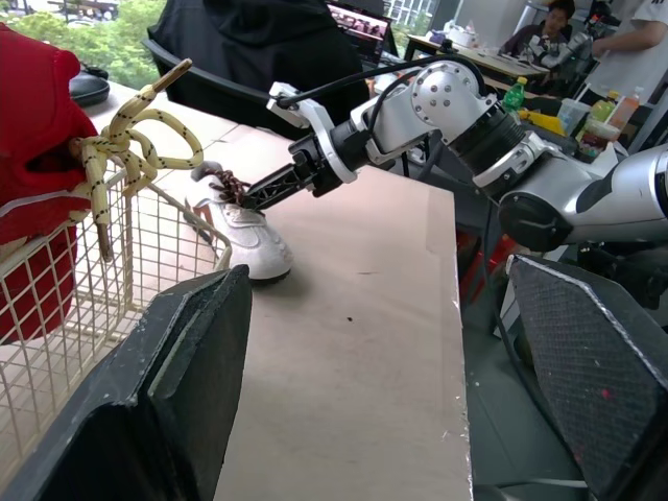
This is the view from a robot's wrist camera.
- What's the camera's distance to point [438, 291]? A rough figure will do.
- about 0.46 m
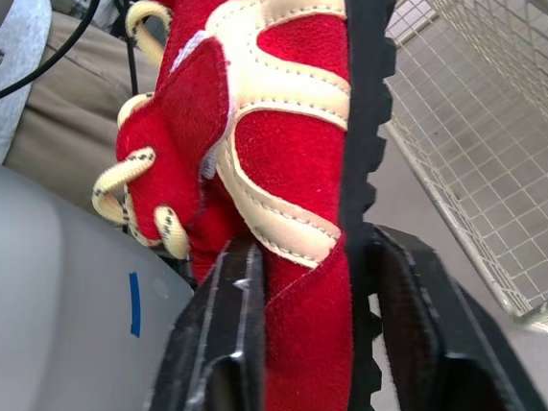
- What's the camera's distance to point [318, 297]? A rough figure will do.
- about 0.09 m
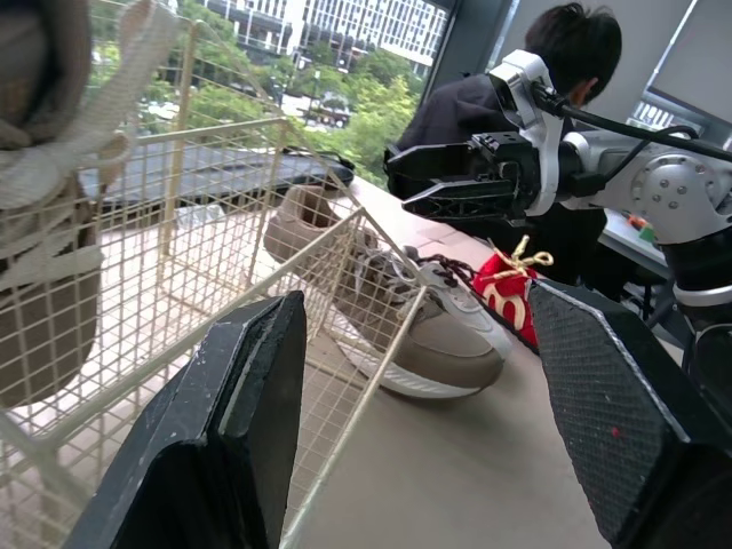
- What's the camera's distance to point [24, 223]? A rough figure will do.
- about 0.16 m
